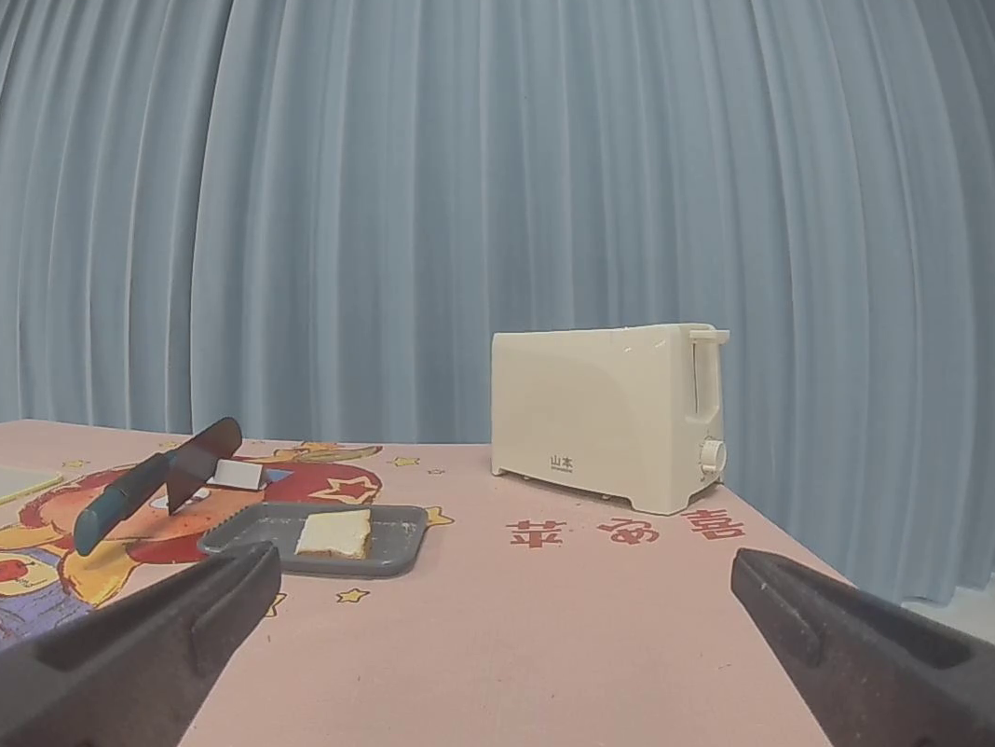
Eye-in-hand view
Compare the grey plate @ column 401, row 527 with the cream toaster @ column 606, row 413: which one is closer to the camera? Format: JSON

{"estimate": "grey plate"}

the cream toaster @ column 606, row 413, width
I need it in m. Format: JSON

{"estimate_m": 0.149}

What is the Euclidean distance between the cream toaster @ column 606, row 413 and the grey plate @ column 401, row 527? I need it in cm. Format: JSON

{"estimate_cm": 19.9}

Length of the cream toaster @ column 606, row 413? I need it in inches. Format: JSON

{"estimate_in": 9.4}

